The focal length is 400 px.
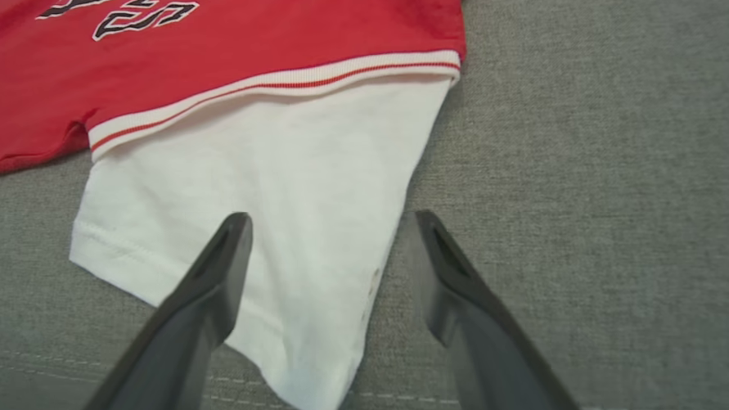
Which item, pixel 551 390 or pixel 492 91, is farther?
pixel 492 91

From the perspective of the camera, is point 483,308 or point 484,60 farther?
point 484,60

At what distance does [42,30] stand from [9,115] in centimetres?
6.8

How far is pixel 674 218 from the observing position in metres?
0.127

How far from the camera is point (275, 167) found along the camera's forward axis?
5.76 inches

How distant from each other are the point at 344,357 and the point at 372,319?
0.015 meters

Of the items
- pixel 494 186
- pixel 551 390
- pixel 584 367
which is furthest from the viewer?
pixel 494 186

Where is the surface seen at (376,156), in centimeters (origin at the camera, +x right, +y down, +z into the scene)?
(0.4, -1.7, 14.3)

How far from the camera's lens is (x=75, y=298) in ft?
0.480

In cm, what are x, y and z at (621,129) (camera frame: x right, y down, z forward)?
(8.4, -2.5, 14.0)

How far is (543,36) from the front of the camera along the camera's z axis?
0.162 metres

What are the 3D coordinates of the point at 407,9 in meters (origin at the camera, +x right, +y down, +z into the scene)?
(0.018, -0.083, 0.171)

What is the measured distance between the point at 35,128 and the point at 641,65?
0.259 meters

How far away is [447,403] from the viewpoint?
0.118 metres

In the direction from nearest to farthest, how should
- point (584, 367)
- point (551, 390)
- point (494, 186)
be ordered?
point (551, 390) < point (584, 367) < point (494, 186)

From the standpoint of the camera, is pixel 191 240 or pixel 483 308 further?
pixel 191 240

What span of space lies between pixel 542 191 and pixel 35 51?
0.274 meters

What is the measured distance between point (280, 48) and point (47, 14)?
185mm

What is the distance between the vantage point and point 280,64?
166 millimetres

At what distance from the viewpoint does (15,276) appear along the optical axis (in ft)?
0.507

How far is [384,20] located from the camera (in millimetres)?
173

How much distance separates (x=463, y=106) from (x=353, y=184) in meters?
0.051

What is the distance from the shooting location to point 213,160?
0.153m
